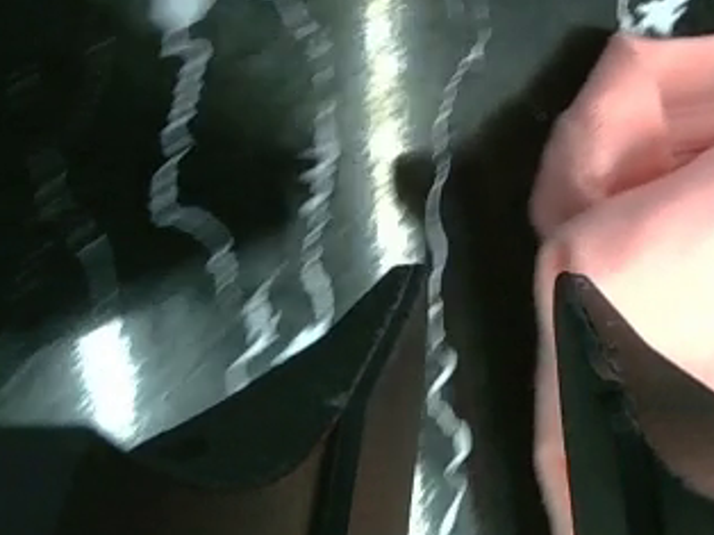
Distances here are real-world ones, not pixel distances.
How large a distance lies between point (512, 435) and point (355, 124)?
0.10 meters

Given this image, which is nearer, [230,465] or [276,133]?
[230,465]

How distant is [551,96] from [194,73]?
3.01 inches

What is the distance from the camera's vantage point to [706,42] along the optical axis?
0.628 feet

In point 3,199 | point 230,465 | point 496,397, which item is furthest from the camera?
point 496,397

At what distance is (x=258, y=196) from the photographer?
0.15 m

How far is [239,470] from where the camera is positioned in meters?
0.07

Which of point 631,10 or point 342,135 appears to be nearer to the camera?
point 342,135

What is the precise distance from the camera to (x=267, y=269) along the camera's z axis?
160mm

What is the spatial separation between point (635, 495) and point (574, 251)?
0.328 ft

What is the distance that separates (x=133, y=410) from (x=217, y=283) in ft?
0.08

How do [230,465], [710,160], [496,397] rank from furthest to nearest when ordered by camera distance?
[496,397], [710,160], [230,465]

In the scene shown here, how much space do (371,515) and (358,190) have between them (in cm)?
8.6

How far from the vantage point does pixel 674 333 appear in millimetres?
179

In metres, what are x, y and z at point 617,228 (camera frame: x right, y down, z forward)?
(0.049, -0.007, 0.164)

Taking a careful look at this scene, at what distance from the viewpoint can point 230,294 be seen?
0.16 m

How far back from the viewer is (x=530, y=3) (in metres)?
0.17

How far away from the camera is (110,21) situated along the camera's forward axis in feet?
0.42

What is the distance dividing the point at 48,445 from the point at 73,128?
0.10 m

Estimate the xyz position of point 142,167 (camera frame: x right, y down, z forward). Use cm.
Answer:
(-3.2, -1.6, 14.1)

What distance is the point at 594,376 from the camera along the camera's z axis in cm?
9.3

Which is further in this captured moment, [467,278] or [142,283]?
[467,278]

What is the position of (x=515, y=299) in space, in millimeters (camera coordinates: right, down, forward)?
(35, 7, 197)
